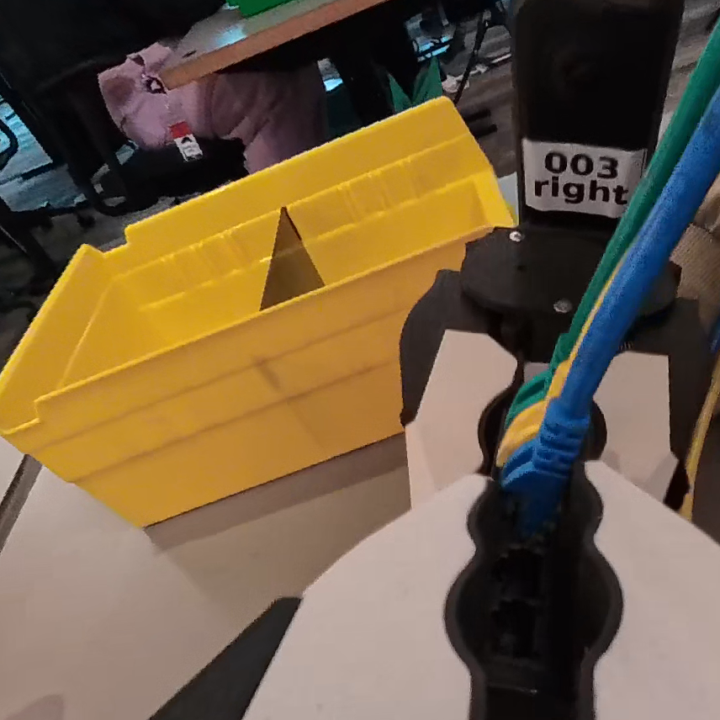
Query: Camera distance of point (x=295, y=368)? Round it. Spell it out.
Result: thirty-eight centimetres
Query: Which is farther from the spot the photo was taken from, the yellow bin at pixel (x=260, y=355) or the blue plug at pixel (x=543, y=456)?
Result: the yellow bin
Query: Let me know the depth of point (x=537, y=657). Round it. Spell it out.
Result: twelve centimetres
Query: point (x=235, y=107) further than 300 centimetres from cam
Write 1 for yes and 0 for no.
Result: 0
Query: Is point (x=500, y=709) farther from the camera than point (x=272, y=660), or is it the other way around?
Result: point (x=500, y=709)
